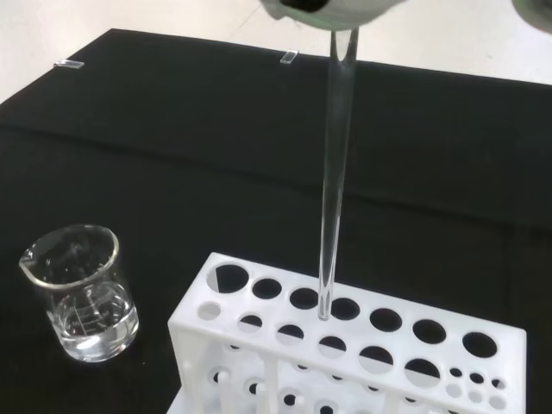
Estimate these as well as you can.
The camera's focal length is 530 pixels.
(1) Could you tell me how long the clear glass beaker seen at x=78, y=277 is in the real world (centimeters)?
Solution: Roughly 11.2 centimetres.
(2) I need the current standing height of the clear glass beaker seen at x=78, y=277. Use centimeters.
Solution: Roughly 9.7 centimetres.
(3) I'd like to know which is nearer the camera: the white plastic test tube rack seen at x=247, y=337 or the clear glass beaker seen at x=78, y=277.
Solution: The white plastic test tube rack.
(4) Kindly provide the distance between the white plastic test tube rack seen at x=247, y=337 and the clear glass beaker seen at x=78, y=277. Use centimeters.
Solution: Roughly 18.0 centimetres.
